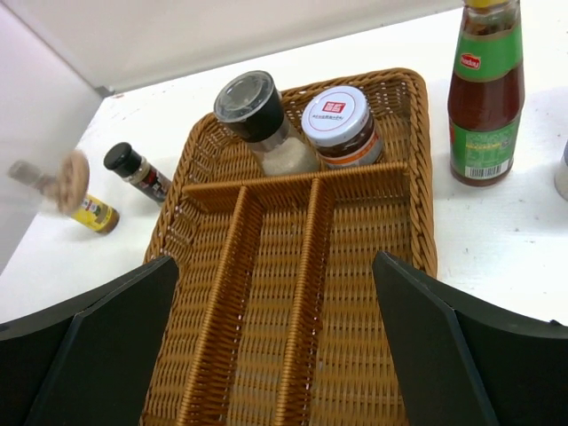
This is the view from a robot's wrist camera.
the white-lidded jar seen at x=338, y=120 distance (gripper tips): 19 centimeters
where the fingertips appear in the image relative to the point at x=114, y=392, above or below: above
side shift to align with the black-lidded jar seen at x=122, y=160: 19 centimeters to the left
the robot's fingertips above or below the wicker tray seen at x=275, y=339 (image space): above
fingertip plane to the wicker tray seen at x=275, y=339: 4 centimeters
